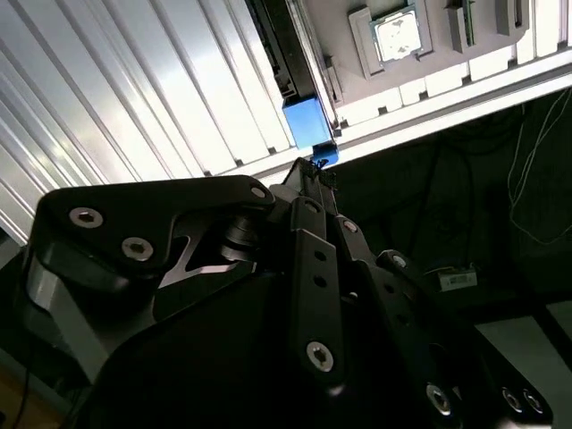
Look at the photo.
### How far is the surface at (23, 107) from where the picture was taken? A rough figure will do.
37 cm

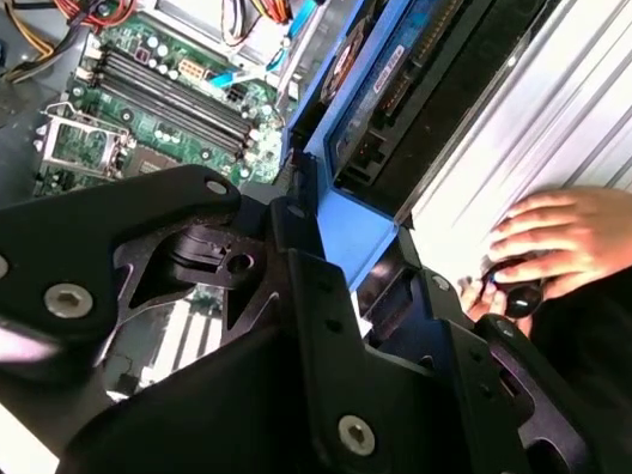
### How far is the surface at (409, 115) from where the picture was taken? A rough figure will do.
13 cm

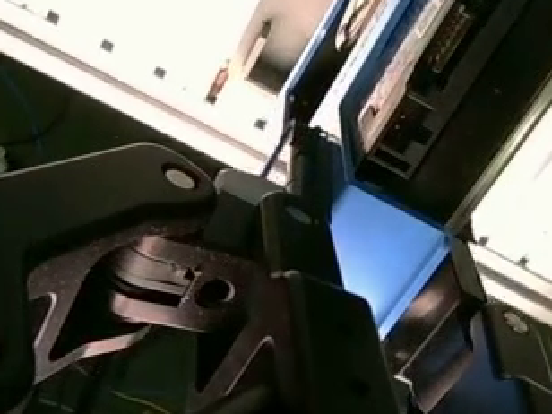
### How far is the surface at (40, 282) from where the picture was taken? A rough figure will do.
9 cm

